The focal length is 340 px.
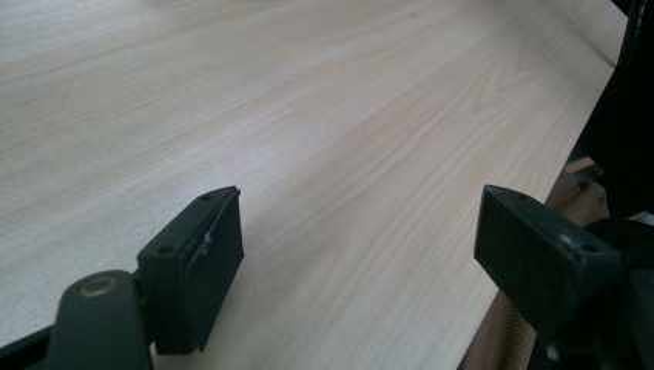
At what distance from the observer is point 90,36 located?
0.134m

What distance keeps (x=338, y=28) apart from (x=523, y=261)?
0.168 metres

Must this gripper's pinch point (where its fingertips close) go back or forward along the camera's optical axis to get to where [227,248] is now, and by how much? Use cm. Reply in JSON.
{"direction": "back", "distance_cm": 2.6}

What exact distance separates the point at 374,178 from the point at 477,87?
12.5 cm

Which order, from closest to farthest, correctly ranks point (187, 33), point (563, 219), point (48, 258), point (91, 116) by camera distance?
1. point (563, 219)
2. point (48, 258)
3. point (91, 116)
4. point (187, 33)

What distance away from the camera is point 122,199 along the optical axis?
0.378ft

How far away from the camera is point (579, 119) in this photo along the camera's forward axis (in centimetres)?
27.4

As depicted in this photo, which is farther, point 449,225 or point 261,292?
point 449,225

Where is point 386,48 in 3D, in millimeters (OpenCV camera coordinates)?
(37, -85, 208)

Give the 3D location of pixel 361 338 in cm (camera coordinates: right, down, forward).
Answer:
(1.3, 6.0, 13.0)

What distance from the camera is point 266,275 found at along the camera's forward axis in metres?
0.125

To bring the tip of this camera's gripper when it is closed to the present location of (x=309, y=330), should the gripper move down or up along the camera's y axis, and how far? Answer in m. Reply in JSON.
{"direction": "down", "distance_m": 0.046}

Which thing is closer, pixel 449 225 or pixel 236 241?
pixel 236 241

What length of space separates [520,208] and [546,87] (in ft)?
0.823

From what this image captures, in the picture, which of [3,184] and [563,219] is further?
[3,184]

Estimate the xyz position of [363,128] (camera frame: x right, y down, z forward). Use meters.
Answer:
(0.019, -0.029, 0.174)

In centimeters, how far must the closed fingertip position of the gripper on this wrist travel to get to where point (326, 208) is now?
3.4

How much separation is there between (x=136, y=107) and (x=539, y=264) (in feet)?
0.467

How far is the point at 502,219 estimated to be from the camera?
0.085 meters

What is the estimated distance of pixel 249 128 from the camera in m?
0.147

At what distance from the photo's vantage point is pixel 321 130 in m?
0.162

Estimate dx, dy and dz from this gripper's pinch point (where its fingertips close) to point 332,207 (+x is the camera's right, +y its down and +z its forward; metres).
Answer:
(-0.007, 0.002, 0.034)

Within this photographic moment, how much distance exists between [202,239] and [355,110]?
0.403ft

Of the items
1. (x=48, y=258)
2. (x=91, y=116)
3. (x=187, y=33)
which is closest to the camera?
(x=48, y=258)

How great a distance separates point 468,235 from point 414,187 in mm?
38

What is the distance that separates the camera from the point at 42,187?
0.107 meters

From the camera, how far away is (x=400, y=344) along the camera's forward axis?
0.135m
